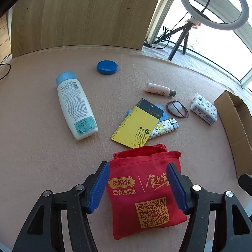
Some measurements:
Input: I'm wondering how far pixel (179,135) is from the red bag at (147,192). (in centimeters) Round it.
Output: The distance is about 14 cm.
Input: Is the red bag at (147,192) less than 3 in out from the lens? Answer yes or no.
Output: No.
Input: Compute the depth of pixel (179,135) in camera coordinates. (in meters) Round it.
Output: That's 0.22 m.
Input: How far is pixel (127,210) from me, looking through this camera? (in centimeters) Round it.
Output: 11 cm.
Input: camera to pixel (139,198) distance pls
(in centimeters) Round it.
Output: 11 cm or so.
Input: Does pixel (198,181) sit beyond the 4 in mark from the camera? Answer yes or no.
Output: Yes.
